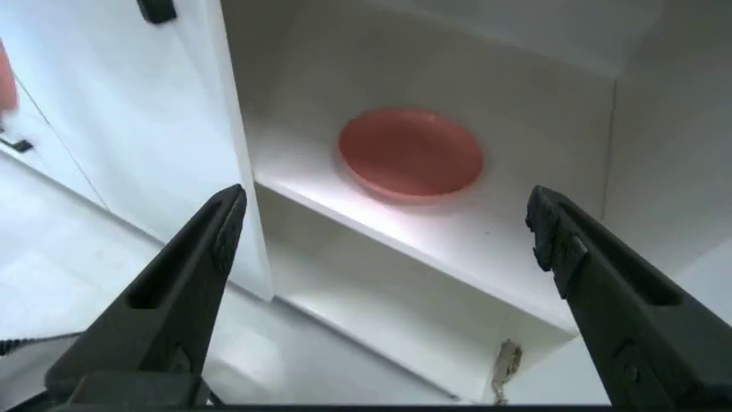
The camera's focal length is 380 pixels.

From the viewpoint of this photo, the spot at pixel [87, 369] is 6.1 centimeters away.
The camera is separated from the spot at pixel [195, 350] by 8.3 centimeters.
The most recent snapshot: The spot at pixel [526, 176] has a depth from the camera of 45.1 centimeters.
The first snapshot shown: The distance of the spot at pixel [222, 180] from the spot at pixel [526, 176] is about 37.2 centimeters.
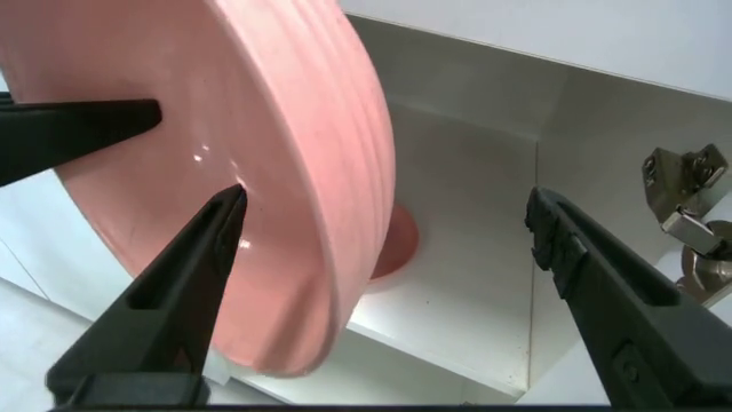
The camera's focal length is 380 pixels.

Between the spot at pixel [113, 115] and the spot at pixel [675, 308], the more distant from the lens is the spot at pixel [113, 115].
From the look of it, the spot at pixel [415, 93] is 66.1 centimeters from the camera.
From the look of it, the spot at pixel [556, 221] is 10.3 centimeters from the camera.
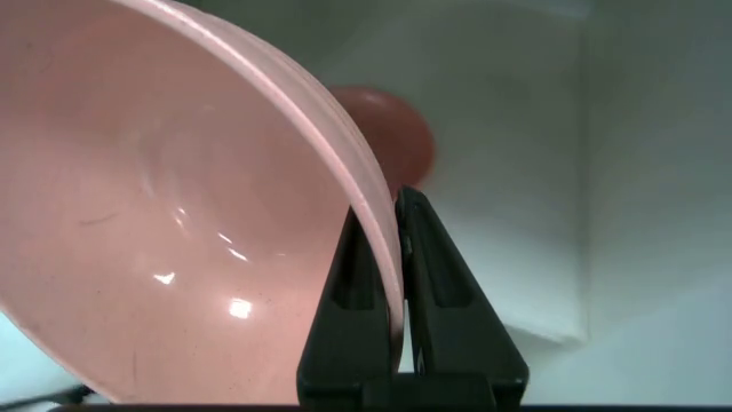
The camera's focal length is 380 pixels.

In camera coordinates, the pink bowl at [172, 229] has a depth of 15.6 centimeters.
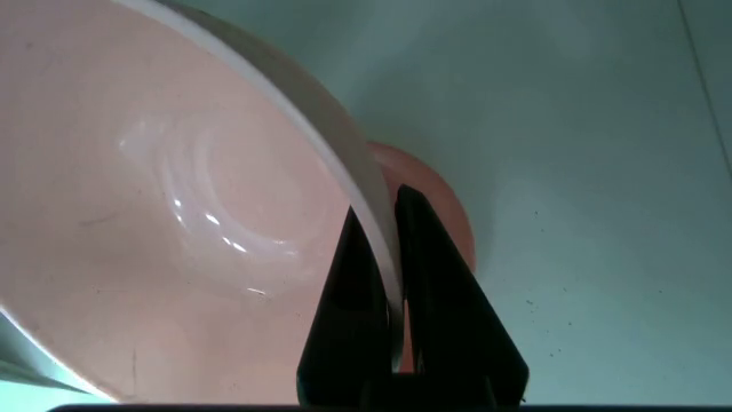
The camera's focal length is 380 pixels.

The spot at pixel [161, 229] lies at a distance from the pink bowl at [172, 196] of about 1.6 centimeters.
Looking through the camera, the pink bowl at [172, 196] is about 15.4 centimeters away.
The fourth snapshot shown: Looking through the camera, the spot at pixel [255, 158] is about 14.1 centimeters away.
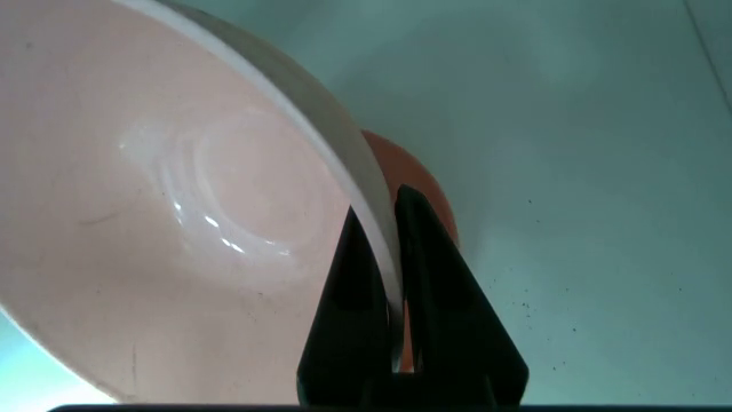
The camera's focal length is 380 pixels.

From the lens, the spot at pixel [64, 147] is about 13.5 centimeters away.
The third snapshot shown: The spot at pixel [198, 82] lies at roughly 12.6 centimeters from the camera.
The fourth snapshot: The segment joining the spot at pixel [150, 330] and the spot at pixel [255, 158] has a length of 8.2 centimeters.
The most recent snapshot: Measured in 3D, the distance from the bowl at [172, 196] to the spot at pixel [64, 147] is 4.0 centimeters.
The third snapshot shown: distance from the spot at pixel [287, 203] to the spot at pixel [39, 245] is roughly 9.0 centimeters
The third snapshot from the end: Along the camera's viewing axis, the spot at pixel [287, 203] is 14.9 centimeters out.
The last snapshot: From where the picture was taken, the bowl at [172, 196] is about 15.7 centimeters away.
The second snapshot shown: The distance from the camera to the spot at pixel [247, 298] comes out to 16.1 centimeters.
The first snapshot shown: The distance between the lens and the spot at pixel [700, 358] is 6.2 centimeters.
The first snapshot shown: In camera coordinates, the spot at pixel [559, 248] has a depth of 10.2 centimeters.
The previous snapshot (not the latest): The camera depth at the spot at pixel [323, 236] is 14.4 centimeters.
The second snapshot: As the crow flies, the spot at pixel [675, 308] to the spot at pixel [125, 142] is 19.1 centimeters.
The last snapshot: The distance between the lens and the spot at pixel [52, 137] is 13.1 centimeters.
